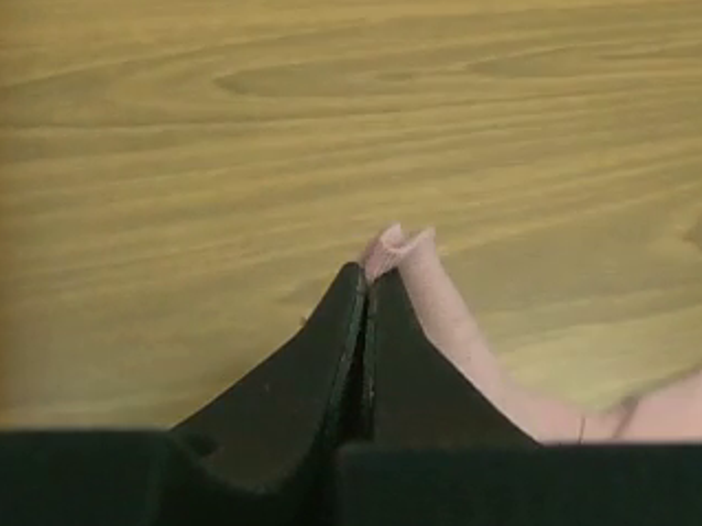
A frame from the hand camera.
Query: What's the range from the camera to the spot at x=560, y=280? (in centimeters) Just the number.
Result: 36.3
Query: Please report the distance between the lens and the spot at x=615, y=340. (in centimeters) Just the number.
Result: 36.1
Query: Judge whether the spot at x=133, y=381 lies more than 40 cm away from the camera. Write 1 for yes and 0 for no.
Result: 0
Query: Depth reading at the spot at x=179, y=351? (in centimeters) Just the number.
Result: 31.4
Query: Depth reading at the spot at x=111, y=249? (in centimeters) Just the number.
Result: 31.8
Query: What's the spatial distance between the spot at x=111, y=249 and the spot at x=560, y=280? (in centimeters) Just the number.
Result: 18.1
